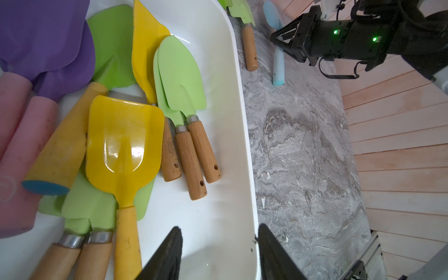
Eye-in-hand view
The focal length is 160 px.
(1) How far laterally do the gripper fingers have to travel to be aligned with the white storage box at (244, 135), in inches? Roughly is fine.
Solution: 1 right
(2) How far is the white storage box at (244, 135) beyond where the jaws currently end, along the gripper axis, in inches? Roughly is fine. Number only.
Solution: 4
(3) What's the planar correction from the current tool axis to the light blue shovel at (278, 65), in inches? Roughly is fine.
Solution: 5 right and 3 up
